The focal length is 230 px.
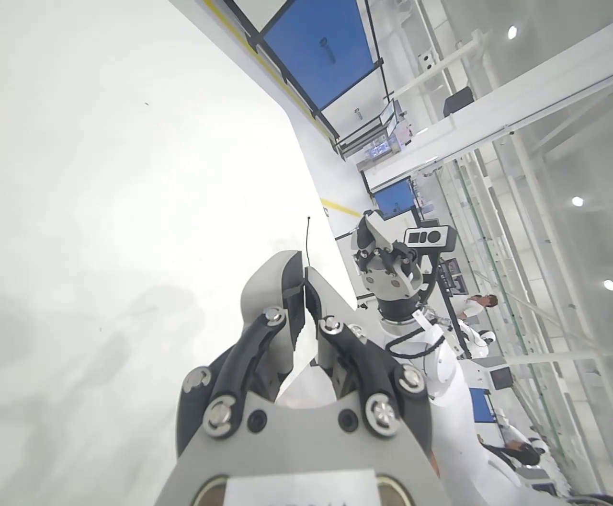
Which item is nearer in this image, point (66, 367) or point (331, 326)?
point (331, 326)

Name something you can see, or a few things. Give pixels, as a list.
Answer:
- black zip tie [307, 240]

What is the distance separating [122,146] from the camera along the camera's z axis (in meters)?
0.20

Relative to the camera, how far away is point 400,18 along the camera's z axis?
3687mm

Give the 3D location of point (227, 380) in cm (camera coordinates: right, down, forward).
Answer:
(-2.2, 3.3, 6.2)

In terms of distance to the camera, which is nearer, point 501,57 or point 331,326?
point 331,326

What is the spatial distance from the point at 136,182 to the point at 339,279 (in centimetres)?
42.5

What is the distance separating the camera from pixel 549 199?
3.40 metres

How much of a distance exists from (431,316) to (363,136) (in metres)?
3.85

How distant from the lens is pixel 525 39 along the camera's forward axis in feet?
9.26

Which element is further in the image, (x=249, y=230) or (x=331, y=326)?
(x=249, y=230)

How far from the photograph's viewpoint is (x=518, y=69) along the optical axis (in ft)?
10.01

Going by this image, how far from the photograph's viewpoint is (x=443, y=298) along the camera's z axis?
2.960 ft

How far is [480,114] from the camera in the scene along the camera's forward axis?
9.966ft

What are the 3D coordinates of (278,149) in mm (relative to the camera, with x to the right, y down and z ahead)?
(-54, -255, 464)

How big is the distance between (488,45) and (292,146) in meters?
5.29

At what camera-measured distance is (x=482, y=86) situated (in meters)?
3.51

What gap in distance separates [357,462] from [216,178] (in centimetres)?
31.4
